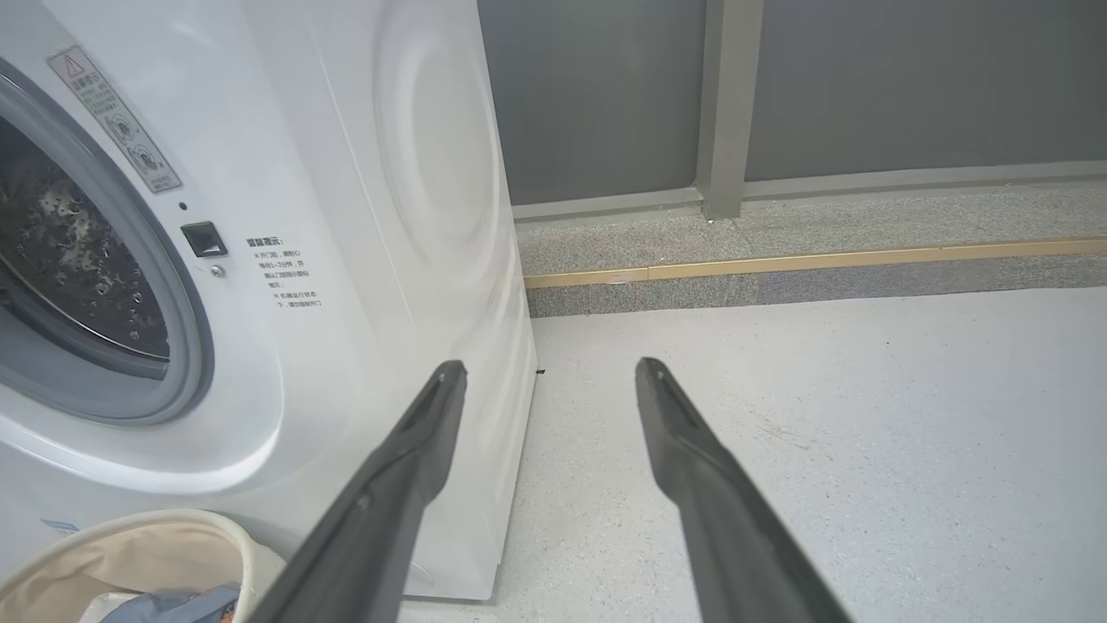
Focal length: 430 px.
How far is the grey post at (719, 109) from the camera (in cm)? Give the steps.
Physical span ≈ 11.2 cm
Edges: (700, 108), (752, 111)
Span in the image = √((752 − 700)² + (111 − 108)²) = 52 px
Depth = focal length × physical span / span in the image = 430 × 11.2 / 52 = 92.6 cm
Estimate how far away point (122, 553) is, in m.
0.418
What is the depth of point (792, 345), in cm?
81.3
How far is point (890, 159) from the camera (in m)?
1.004
